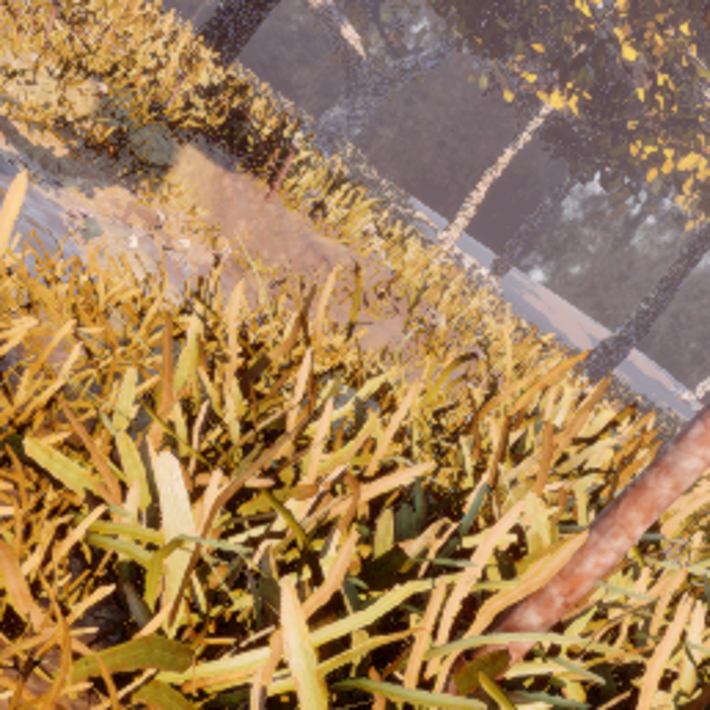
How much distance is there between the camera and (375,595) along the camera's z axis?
3.51 m

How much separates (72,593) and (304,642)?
130 centimetres

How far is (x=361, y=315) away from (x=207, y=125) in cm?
397

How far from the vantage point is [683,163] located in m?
48.9

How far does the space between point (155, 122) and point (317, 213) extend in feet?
10.3

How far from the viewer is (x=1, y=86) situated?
13030 mm

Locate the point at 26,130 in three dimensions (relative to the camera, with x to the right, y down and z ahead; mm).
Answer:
(-4505, -2940, 13021)

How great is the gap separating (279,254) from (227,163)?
1712 mm

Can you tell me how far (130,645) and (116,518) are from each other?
3.35 ft

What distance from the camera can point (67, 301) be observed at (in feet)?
18.0

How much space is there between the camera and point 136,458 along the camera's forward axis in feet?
12.3

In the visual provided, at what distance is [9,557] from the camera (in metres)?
2.54

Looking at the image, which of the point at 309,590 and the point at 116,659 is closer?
the point at 116,659

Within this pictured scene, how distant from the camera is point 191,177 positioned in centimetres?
1460

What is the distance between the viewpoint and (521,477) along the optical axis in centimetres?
526

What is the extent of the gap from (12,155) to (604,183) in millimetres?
47993

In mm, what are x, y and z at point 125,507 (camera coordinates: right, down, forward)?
(-863, 593, 3296)

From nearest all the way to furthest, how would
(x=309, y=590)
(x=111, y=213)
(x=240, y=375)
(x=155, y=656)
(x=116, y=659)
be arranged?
(x=155, y=656) < (x=116, y=659) < (x=309, y=590) < (x=240, y=375) < (x=111, y=213)

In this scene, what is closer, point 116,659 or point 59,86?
point 116,659

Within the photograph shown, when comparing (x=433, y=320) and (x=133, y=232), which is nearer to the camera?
(x=133, y=232)

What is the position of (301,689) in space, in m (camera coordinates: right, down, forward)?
(-0.17, 1.05, 2.62)

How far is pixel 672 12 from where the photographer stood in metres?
44.9

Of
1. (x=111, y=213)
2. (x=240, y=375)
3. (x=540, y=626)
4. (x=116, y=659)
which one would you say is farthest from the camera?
(x=111, y=213)
